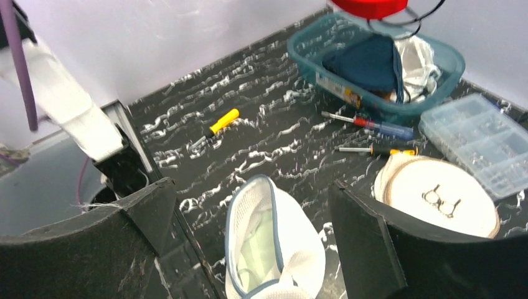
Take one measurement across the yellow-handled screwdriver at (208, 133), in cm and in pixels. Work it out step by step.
True size ≈ 14.2 cm
Edge pixels: (189, 148), (238, 111)
Apparent size = √((238 − 189)² + (148 − 111)²) = 61 px
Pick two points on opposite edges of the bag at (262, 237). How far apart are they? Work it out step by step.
True size ≈ 13.9 cm
Edge pixels: (225, 237), (319, 237)
Apparent size = 319 − 225 = 94 px
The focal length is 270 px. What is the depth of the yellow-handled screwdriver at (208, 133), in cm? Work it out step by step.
Distance from the camera = focal length × true size / apparent size = 270 × 14.2 / 61 = 62.9 cm
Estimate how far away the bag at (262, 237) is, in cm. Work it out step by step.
Distance from the camera = focal length × true size / apparent size = 270 × 13.9 / 94 = 39.9 cm
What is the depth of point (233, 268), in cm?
32.4
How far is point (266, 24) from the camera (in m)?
0.831
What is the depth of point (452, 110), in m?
0.540
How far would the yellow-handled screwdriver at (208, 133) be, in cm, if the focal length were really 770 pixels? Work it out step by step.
Distance from the camera = focal length × true size / apparent size = 770 × 14.2 / 61 = 179.2 cm
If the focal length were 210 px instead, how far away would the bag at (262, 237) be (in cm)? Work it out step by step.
Distance from the camera = focal length × true size / apparent size = 210 × 13.9 / 94 = 31.1 cm
